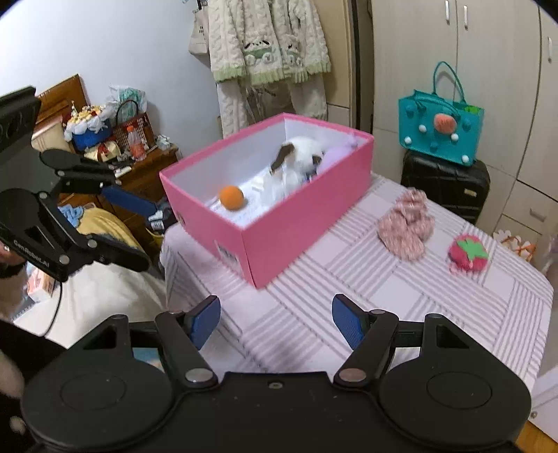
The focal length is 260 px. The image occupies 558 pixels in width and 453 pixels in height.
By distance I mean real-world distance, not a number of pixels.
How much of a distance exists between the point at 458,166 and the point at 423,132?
0.176 meters

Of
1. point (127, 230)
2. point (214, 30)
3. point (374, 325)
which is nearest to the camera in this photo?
point (374, 325)

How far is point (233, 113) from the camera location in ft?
3.285

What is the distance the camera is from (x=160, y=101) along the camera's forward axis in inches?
49.19

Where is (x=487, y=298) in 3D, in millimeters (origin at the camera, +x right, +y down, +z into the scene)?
(295, 78, 265)

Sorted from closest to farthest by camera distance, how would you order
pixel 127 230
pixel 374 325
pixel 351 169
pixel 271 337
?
pixel 374 325
pixel 271 337
pixel 351 169
pixel 127 230

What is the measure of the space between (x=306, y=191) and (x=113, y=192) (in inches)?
8.27

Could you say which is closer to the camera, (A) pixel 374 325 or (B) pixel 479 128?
(A) pixel 374 325

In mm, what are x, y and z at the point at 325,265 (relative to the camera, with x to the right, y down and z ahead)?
(68, 31, 346)

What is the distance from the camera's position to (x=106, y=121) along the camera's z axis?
945mm

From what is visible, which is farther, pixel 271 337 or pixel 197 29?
pixel 197 29

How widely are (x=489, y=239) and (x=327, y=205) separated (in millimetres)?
301

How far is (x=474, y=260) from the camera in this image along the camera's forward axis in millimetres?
283

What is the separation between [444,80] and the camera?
687 millimetres

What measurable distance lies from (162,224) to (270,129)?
0.810 meters

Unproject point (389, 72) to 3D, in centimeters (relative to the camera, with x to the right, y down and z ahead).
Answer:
(46.7, -69.4, 82.0)

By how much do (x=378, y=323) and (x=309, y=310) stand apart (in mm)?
218

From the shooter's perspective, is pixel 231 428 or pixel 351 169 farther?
pixel 351 169

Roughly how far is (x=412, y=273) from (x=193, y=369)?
1.081 ft

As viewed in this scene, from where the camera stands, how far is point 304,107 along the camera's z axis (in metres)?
1.213

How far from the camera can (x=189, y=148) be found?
1535mm

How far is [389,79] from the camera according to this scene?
837 millimetres

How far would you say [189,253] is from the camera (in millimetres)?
386
